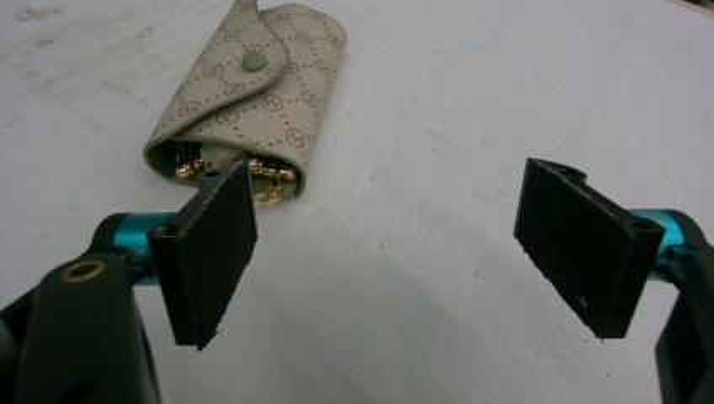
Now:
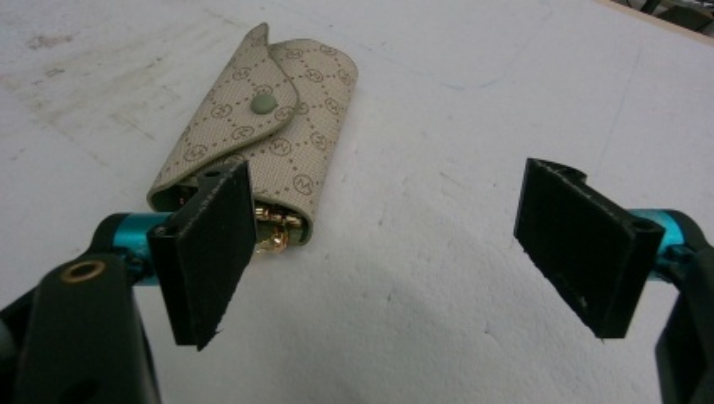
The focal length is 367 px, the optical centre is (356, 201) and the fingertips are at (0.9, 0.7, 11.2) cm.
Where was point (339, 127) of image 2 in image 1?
[329, 87]
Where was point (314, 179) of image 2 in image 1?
[305, 133]
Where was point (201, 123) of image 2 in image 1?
[193, 82]
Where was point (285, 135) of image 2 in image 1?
[277, 92]
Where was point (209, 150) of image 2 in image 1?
[202, 105]
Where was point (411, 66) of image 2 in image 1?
[399, 33]
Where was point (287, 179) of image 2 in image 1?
[279, 132]
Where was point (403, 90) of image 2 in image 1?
[391, 55]
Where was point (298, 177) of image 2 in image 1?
[290, 131]
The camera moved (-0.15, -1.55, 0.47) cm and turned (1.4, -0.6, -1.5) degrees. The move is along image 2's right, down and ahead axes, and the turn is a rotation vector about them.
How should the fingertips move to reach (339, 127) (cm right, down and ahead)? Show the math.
In image 1: (329, 87)
Lens distortion: small
With the camera's turn undone = (329, 87) rotated by (-1.4, 0.6, 1.5) degrees = (336, 96)
Parallax in y = 96 - 127 = -31 px
Pixels from centre = 96 - 201 = -105 px
Depth = (focal length * move down - pixels from centre * move ahead) / parallax = (367 * (-1.55) - (-105) * 0.47) / (-31) = (-568.85 - (-49.35)) / (-31) = -519.5 / (-31) = 16.8 cm
Right of the camera = (x - centre x) * depth / focal length = (339 - 356) * 16.8 / 367 = -0.8 cm
Down from the camera = (y - centre y) * depth / focal length = (127 - 201) * 16.8 / 367 = -3.4 cm
From the fingertips = (right, down, depth) - fingertips = (-0.8, -3.4, 16.8) - (0.9, 0.7, 11.2) = (-1.7, -4.1, 5.6) cm
Is that point where the fingertips would close? no
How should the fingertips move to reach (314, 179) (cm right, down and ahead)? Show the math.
In image 1: (305, 133)
Lens distortion: small
With the camera's turn undone = (305, 133) rotated by (-1.4, 0.6, 1.5) degrees = (311, 141)
Parallax in y = 141 - 179 = -38 px
Pixels from centre = 141 - 201 = -60 px
Depth = (focal length * move down - pixels from centre * move ahead) / parallax = (367 * (-1.55) - (-60) * 0.47) / (-38) = (-568.85 - (-28.2)) / (-38) = -540.65 / (-38) = 14.2 cm
Right of the camera = (x - centre x) * depth / focal length = (314 - 356) * 14.2 / 367 = -1.6 cm
Down from the camera = (y - centre y) * depth / focal length = (179 - 201) * 14.2 / 367 = -0.9 cm
From the fingertips = (right, down, depth) - fingertips = (-1.6, -0.9, 14.2) - (0.9, 0.7, 11.2) = (-2.5, -1.6, 3.0) cm
Is that point where the fingertips would close? no
